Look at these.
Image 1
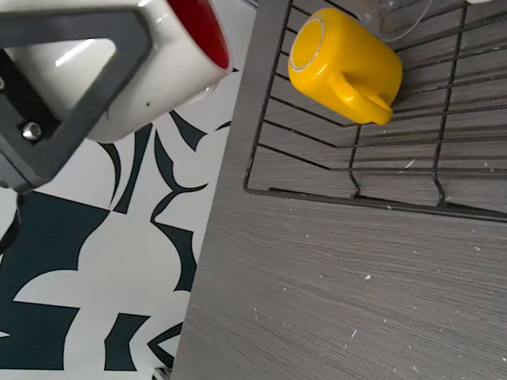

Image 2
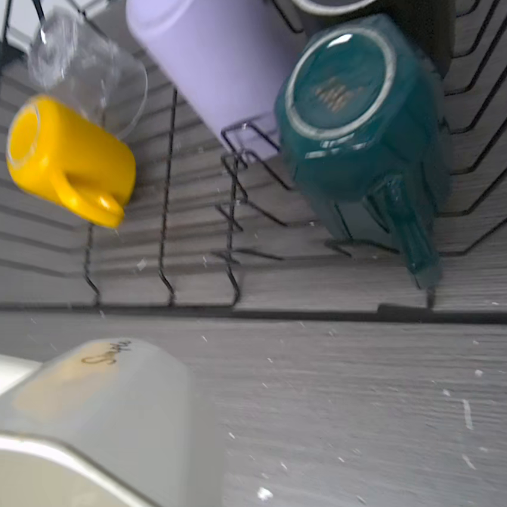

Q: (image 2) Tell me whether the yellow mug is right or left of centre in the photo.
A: left
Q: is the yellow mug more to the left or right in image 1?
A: right
